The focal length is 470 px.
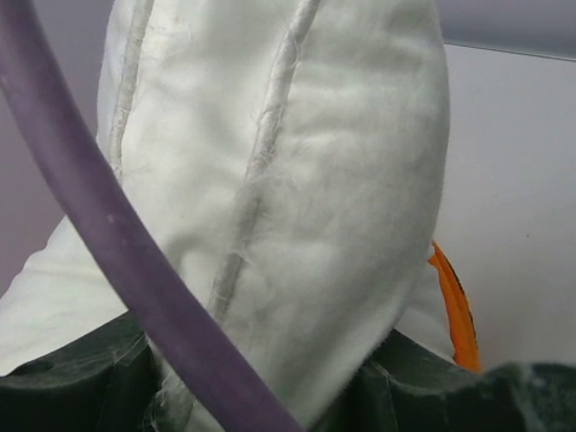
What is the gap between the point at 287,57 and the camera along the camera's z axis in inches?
3.44

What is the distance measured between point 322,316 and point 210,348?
0.076ft

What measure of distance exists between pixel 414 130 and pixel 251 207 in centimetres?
3.5

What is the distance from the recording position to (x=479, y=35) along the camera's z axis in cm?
81.3

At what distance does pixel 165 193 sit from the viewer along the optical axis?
89 millimetres

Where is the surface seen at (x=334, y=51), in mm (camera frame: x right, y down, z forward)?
(9, -31, 88)

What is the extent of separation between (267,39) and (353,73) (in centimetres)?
1.8

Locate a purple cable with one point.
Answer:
(91, 210)

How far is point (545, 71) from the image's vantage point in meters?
0.711

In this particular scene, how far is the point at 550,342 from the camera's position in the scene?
53.9 centimetres

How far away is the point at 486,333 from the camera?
566 mm

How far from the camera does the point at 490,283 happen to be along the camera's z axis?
0.590 m

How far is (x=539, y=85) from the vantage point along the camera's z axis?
70.0cm

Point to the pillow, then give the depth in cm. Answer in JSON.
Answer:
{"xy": [295, 150], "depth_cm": 8.6}

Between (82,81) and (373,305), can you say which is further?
(82,81)

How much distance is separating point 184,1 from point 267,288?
56mm

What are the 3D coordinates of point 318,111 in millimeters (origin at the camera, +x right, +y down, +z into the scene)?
(6, -20, 87)

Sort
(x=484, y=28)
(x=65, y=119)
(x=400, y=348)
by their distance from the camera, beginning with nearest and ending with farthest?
1. (x=65, y=119)
2. (x=400, y=348)
3. (x=484, y=28)

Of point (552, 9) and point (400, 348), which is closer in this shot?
point (400, 348)
